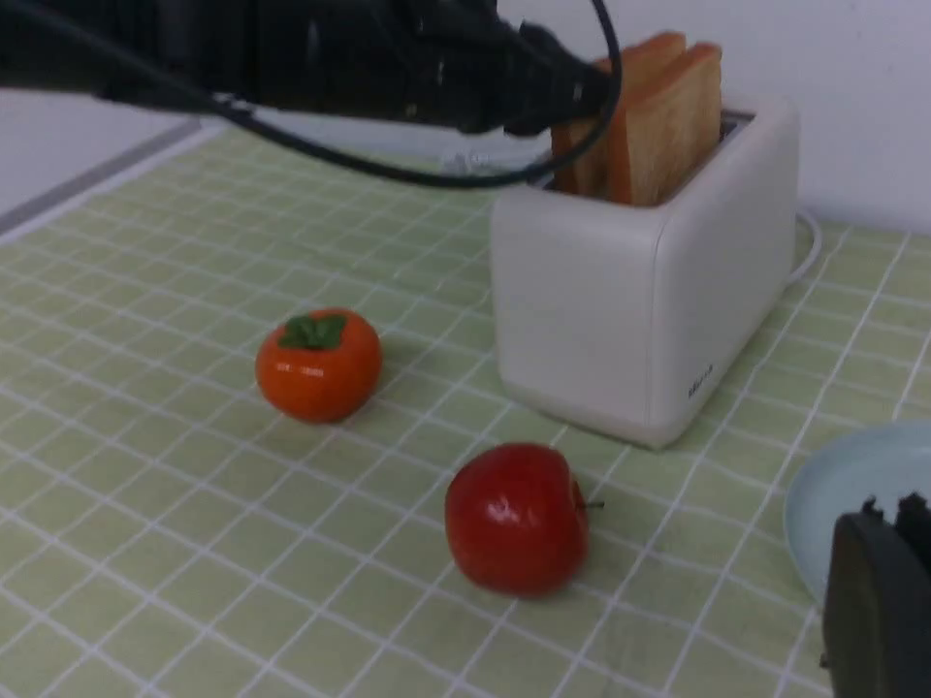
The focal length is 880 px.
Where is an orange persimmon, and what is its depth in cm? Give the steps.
Position in the image: (320, 355)
Edges: (256, 365), (381, 365)
Size in pixels = 381 - 256 = 125 px
Real size ≈ 8.5 cm
Depth = focal length * real size / size in pixels = 880 * 8.5 / 125 = 59.8 cm
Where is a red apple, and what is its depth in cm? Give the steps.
Position in the image: (514, 505)
Edges: (516, 443), (516, 595)
Size in pixels = 595 - 443 = 152 px
Real size ≈ 8.0 cm
Depth = focal length * real size / size in pixels = 880 * 8.0 / 152 = 46.3 cm
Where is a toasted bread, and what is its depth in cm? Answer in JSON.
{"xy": [648, 56], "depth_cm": 51.8}
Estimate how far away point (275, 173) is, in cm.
103.8
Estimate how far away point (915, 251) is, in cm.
75.0
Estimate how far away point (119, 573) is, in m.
0.537
